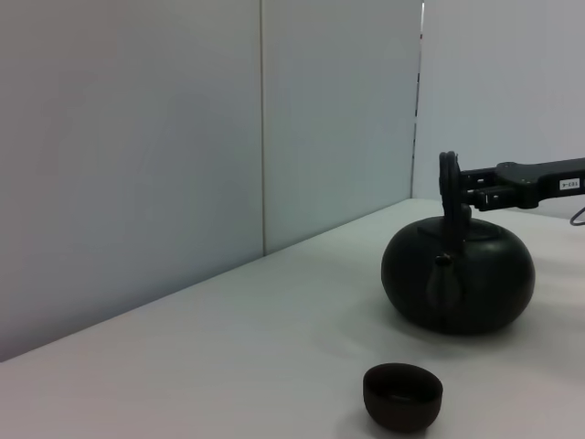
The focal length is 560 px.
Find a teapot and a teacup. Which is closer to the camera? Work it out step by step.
Teapot: at (456, 279), depth: about 45.5 cm
Teacup: at (403, 395), depth: about 39.0 cm
Depths: 39.0 < 45.5
Answer: teacup
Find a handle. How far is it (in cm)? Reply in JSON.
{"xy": [447, 183], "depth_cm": 48.0}
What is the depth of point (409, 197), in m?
1.008
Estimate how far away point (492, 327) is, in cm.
47.9
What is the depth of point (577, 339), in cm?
48.2
